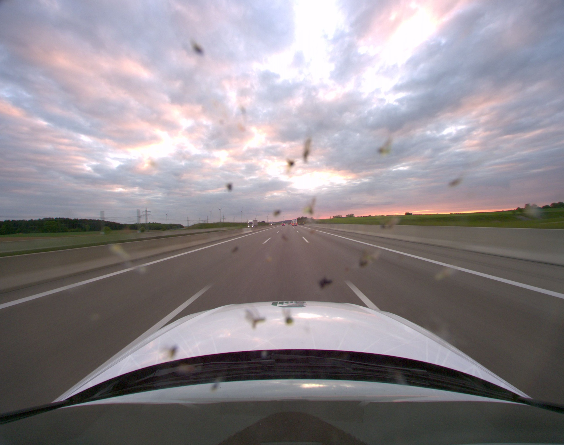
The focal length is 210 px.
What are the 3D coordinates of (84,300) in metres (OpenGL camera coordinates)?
(-4.30, -1.67, -4.51)

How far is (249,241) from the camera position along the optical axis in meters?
19.3

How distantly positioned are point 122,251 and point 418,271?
438 inches

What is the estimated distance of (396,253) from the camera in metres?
9.77

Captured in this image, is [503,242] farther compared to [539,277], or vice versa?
[503,242]

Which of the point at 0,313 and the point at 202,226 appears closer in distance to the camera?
the point at 0,313

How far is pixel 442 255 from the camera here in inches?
358

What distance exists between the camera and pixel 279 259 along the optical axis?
9.03 m

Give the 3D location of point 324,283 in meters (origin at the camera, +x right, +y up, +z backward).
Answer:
(0.99, -1.55, -5.36)

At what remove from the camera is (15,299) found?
461 centimetres

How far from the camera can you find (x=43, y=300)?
4.51 m

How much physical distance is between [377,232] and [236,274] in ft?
60.7

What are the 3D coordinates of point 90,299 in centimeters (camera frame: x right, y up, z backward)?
(-419, -166, -453)

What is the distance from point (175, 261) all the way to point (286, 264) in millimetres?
4944

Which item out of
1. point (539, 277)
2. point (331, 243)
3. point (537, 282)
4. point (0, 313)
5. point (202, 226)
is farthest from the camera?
point (202, 226)

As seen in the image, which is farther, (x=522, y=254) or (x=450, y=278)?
(x=522, y=254)

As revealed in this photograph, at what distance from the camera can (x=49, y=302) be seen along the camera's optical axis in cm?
440

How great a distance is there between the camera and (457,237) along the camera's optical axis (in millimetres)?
11284

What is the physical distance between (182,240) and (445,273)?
13.8m

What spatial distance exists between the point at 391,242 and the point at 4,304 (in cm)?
1715

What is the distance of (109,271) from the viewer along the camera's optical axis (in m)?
7.26

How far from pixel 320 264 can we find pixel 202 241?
12.0 m

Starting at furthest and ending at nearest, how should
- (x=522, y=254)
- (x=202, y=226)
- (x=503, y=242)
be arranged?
1. (x=202, y=226)
2. (x=503, y=242)
3. (x=522, y=254)
